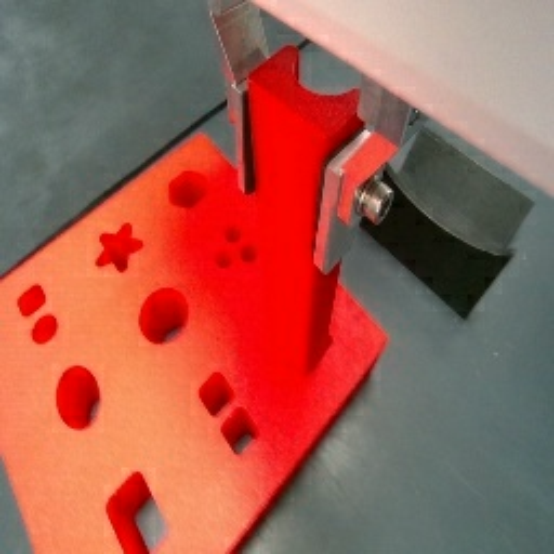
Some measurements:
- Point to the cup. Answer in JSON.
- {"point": null}
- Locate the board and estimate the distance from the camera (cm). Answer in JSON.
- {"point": [130, 433], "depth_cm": 21.6}
